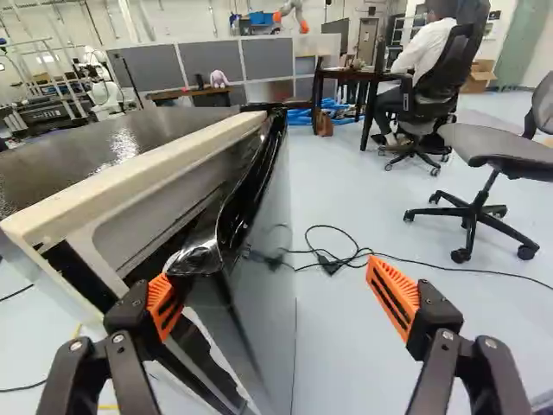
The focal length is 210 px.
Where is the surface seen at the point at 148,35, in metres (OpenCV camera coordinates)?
(-1.975, -2.607, 2.869)

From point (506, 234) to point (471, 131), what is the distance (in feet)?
1.930

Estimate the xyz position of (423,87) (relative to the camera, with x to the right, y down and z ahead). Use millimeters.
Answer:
(1088, -1015, 1592)

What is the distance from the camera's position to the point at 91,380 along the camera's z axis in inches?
3.72

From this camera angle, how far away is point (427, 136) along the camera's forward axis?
2.089m

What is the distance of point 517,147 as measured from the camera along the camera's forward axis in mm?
879

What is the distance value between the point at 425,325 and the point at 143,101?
11.636 ft

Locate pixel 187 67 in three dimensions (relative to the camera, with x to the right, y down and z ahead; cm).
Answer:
(-132.3, -202.4, 275.7)

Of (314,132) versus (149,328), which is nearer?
(149,328)

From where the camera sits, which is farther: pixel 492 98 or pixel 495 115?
pixel 492 98

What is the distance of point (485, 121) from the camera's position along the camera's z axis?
3252 millimetres

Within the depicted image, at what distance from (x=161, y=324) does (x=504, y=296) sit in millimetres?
1359

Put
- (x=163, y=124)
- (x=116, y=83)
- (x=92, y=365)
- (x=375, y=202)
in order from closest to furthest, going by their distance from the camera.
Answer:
(x=92, y=365) < (x=163, y=124) < (x=375, y=202) < (x=116, y=83)

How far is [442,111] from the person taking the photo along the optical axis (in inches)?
67.76

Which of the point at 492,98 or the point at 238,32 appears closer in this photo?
the point at 238,32

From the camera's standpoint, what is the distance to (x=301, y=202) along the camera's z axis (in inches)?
63.09

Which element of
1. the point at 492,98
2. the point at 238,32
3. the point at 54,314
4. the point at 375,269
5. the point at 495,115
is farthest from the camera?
the point at 492,98

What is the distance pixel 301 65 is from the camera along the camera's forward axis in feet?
11.177

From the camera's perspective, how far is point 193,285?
0.454 ft

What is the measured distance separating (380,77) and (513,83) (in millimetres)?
5958

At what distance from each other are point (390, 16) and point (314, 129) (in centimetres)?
648.7

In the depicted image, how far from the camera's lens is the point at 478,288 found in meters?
0.951

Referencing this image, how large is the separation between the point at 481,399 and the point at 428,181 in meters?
2.064
